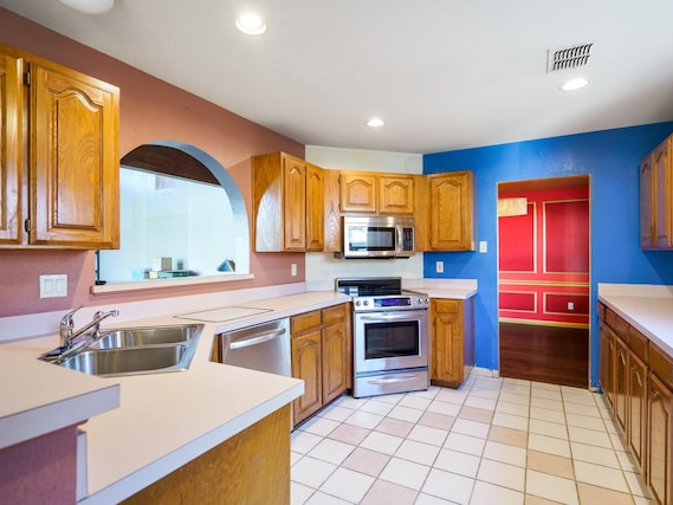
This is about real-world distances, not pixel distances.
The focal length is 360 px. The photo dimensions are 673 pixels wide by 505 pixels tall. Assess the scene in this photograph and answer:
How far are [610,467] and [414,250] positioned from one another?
7.12 ft

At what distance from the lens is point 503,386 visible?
3.31 m

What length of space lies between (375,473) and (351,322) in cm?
129

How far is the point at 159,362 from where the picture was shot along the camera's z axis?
1.58m

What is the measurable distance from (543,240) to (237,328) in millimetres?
5368

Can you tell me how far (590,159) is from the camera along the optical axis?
317cm

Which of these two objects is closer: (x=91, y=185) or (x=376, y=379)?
(x=91, y=185)

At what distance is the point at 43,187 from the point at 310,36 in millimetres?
1381

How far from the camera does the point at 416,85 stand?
7.68ft

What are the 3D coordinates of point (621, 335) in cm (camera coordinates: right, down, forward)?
(183, 53, 225)

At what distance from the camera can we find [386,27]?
5.72 feet

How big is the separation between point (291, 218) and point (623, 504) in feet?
8.70

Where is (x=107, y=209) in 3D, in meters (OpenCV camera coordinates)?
(-1.06, -0.20, 1.70)

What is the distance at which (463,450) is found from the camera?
224 centimetres

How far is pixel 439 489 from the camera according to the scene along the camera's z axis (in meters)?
1.88

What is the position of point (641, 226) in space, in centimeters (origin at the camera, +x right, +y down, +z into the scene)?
(254, -22, 291)

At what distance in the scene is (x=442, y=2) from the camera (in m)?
1.56

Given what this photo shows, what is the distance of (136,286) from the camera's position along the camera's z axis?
212 cm

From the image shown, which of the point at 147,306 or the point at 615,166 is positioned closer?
the point at 147,306

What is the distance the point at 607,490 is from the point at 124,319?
274 cm

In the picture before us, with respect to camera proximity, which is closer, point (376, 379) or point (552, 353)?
point (376, 379)

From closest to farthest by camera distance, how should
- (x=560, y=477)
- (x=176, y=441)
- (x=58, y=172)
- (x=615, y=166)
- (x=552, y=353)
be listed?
1. (x=176, y=441)
2. (x=58, y=172)
3. (x=560, y=477)
4. (x=615, y=166)
5. (x=552, y=353)

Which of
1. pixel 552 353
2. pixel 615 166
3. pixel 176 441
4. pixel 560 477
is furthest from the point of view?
pixel 552 353
